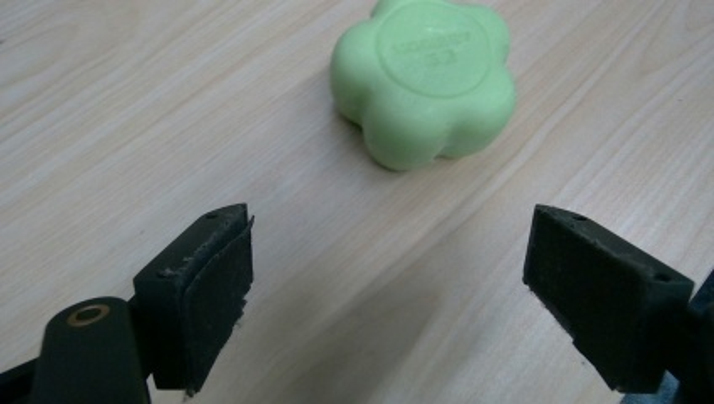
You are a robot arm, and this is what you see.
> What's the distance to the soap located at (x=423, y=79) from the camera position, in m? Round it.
Close to 0.12 m.
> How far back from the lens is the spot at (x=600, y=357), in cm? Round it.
Close to 7 cm.
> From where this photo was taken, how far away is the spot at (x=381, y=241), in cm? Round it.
Estimated at 13 cm.
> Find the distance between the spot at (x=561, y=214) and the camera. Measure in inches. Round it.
Looks like 3 in.
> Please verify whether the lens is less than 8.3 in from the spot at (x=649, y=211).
yes
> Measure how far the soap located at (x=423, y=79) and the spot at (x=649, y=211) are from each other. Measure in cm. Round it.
About 11 cm apart.
